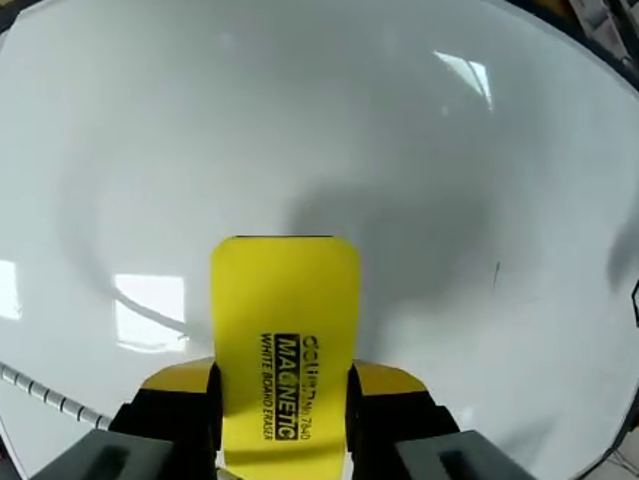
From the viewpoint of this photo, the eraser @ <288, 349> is 9.4 cm away.
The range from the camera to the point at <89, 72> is 14.7 cm.
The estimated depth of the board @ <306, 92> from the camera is 16.6 cm.
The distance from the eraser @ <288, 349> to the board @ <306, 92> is 14.2 cm.
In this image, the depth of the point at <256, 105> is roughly 16.3 cm.
